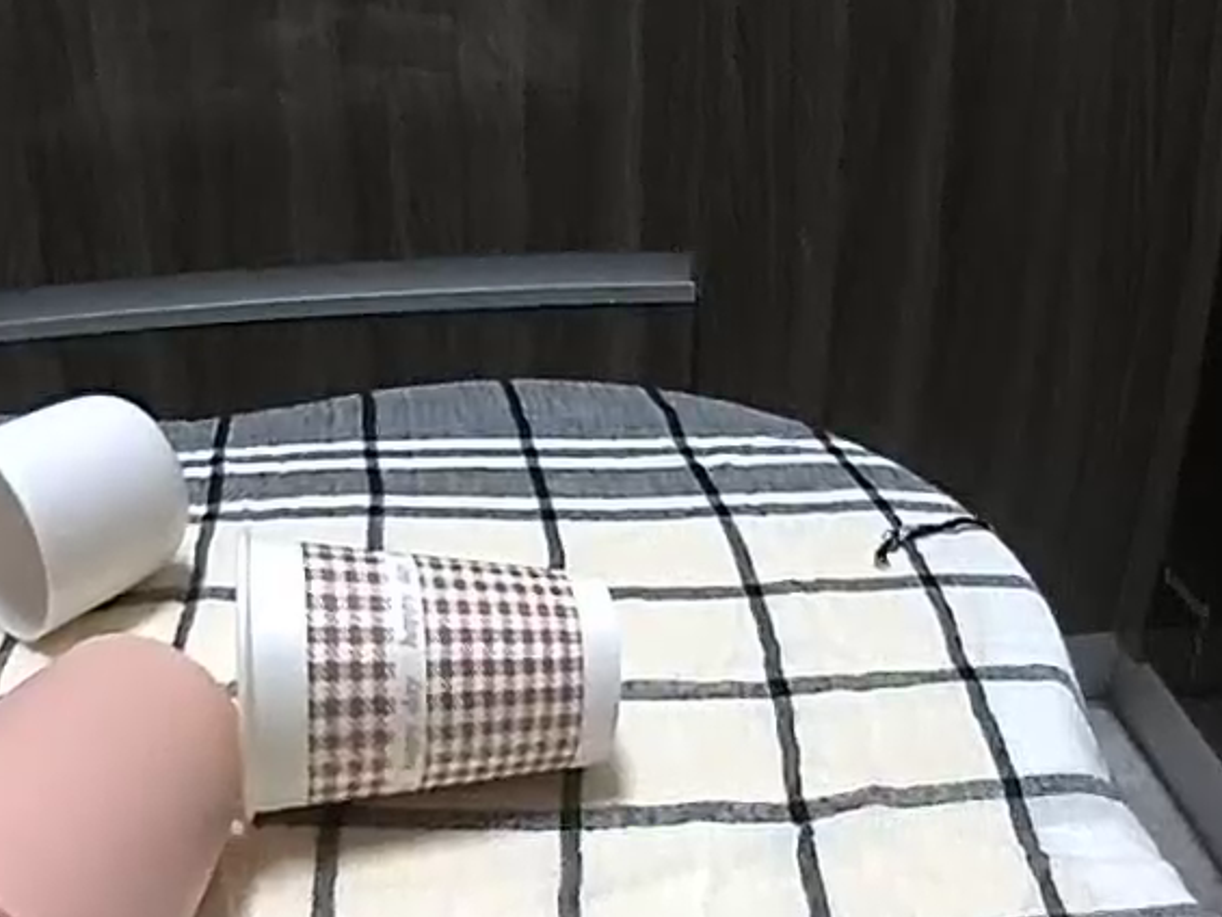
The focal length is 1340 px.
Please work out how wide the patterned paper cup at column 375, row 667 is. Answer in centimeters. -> About 5.5 cm across.
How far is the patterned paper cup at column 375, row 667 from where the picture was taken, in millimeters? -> 309 mm.
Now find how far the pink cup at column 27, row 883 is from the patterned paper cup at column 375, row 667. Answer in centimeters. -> approx 10.6 cm
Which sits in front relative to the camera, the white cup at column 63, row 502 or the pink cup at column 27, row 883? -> the pink cup
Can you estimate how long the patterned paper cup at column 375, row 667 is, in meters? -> I'd put the patterned paper cup at column 375, row 667 at 0.092 m.
